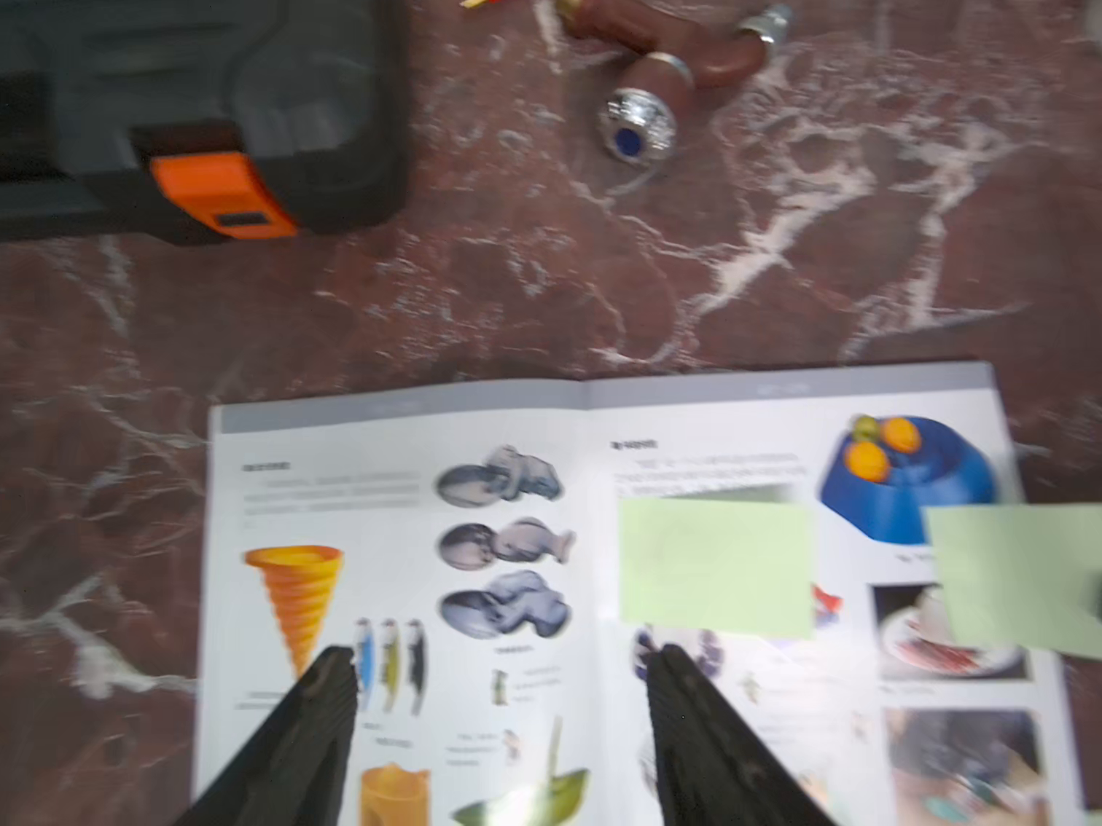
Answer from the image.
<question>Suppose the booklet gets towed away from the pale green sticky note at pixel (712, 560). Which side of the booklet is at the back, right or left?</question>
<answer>Right.</answer>
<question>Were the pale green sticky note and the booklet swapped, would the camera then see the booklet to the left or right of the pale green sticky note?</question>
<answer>Right.</answer>
